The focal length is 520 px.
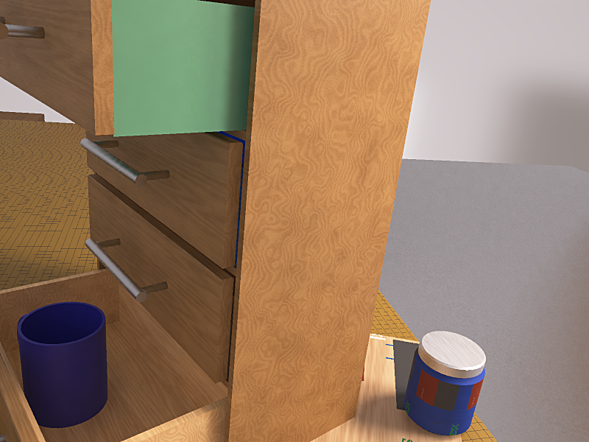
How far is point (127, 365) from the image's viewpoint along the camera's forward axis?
650 mm

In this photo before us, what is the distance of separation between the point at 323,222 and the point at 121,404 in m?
0.326

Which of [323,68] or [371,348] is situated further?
[371,348]

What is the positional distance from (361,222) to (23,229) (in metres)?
0.790

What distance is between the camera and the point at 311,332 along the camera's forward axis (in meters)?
0.510

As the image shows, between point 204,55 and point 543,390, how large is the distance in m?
2.092

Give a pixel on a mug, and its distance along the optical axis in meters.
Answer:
(64, 368), 0.520 meters

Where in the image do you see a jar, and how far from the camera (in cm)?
(445,383), 57.6 cm

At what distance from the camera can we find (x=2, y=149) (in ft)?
4.976

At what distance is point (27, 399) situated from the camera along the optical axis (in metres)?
0.542

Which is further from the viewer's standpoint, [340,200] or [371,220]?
[371,220]

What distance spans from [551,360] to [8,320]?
7.161 feet

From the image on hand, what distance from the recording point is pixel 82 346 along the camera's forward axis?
0.523 m

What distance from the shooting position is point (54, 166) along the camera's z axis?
1417 millimetres

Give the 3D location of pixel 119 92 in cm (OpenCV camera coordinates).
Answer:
(-10.9, -8.0, 32.2)

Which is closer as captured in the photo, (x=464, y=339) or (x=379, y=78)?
(x=379, y=78)

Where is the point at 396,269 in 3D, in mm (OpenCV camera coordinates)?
(572, 270, 2894)

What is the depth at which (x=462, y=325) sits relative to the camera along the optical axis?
7.844 feet

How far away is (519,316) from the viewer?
8.308ft
